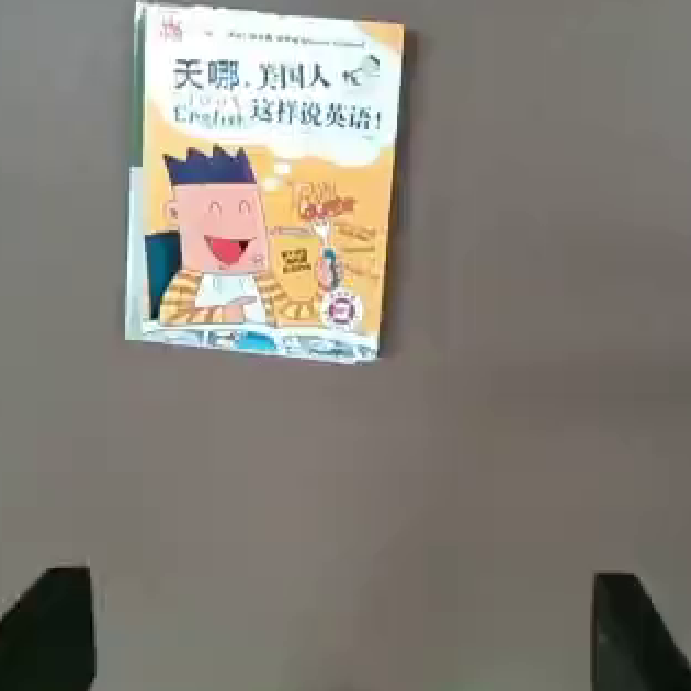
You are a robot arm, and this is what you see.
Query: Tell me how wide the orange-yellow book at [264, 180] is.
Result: 0.187 m.
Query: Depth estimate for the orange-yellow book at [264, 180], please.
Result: 0.595 m.
